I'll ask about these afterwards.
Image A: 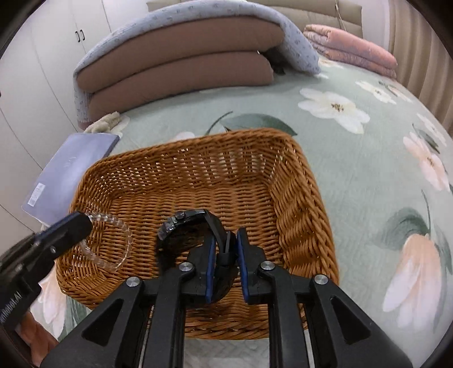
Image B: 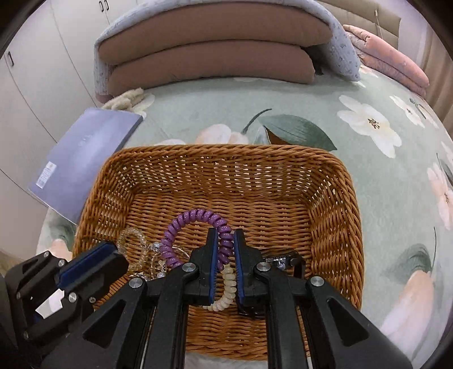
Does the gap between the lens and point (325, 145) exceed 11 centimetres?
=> yes
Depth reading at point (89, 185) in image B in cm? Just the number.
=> 23.4
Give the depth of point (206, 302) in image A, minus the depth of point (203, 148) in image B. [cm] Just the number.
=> -11.2
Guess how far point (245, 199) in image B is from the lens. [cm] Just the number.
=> 20.2
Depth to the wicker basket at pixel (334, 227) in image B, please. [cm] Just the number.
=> 14.3
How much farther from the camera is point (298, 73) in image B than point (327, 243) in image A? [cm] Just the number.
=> 22.7
